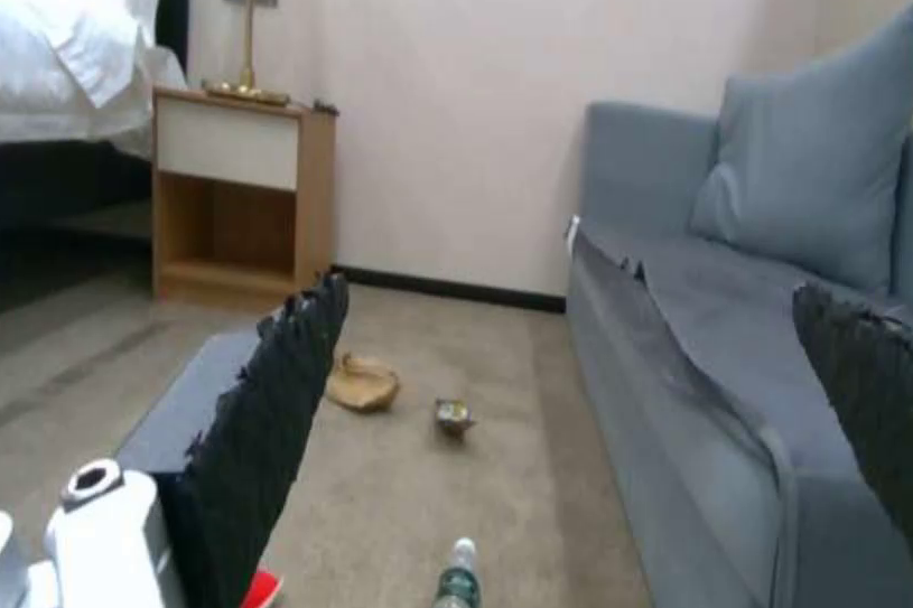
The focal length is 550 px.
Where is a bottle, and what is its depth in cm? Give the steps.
Position in the image: (454, 599)
Edges: (436, 593), (481, 596)
Size in pixels = √((481 - 436)² + (596 - 593)²) = 45 px
Real size ≈ 5.8 cm
Distance = focal length × real size / size in pixels = 550 × 5.8 / 45 = 70.9 cm
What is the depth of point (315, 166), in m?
1.62
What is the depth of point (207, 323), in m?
1.44
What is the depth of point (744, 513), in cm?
50.3
